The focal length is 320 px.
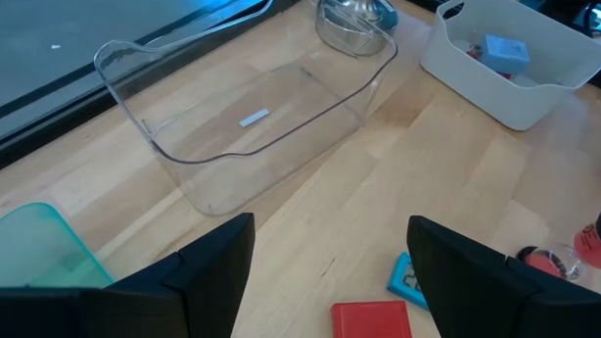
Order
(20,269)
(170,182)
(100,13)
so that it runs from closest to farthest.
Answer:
(20,269) → (170,182) → (100,13)

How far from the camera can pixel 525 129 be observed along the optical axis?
0.42 meters

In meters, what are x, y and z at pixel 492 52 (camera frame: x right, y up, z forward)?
(0.256, 0.155, 0.421)

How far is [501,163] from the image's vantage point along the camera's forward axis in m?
0.39

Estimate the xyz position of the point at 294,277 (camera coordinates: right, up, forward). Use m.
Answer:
(-0.006, -0.098, 0.285)

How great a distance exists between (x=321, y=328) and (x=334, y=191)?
0.14m

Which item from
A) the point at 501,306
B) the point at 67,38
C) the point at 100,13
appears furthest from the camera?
the point at 100,13

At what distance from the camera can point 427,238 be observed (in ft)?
0.30

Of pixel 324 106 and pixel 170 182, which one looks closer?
pixel 170 182

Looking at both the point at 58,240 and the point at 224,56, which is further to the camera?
the point at 224,56

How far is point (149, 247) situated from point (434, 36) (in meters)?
0.44

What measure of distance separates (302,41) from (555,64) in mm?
367

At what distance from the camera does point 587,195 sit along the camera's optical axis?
0.37 metres

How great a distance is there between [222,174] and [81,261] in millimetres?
147

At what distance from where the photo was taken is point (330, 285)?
0.28 metres

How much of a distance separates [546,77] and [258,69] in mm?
422

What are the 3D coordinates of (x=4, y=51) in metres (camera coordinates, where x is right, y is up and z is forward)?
(-1.238, 0.490, 1.318)

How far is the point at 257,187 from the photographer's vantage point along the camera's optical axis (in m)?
0.34

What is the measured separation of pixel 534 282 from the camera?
0.06 metres

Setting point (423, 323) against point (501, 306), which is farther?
point (423, 323)

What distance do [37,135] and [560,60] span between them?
668 millimetres

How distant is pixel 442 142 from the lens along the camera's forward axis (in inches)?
15.64

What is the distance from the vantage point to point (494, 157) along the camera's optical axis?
15.40 inches
